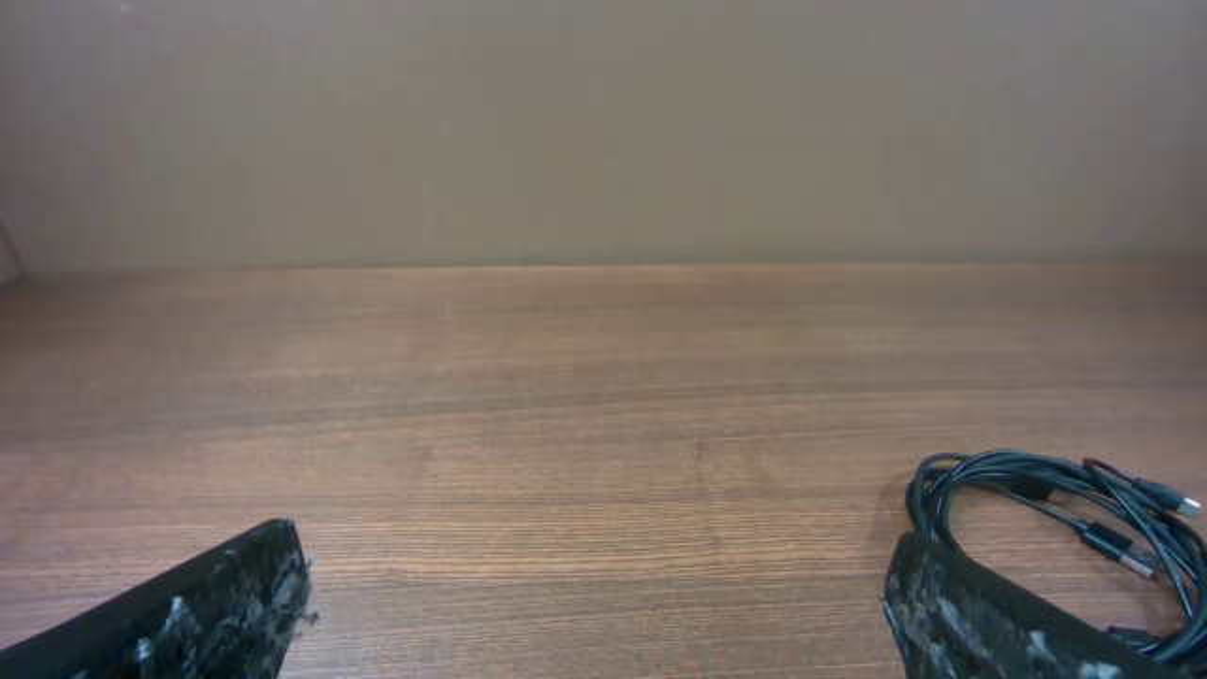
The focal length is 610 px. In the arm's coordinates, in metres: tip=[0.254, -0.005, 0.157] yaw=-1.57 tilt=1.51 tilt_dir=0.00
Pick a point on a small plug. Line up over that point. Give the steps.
Small plug: pixel (1104, 538)
Spot straight below the gripper: below the image
Error right in the image ≈ 0.255 m
Error up in the image ≈ 0.153 m
Image right, in the arm's axes = (cos(yaw), sin(yaw)) = (cos(-1.57), sin(-1.57)) = (0.001, -1.000)
Image up, in the arm's axes = (-sin(yaw), cos(yaw)) = (1.000, 0.001)
Move = error right * image right + error up * image up = 0.255 * (0.001, -1.000) + 0.153 * (1.000, 0.001) = (0.153, -0.255) m
New position = tip + move = (0.254, -0.005) + (0.153, -0.255) = (0.407, -0.260) m
Distance to move = sqrt(0.153^2 + (-0.255)^2) = 0.297 m
Lined up before the move (within 0.02 m)? 0.297 >= 0.02, so no
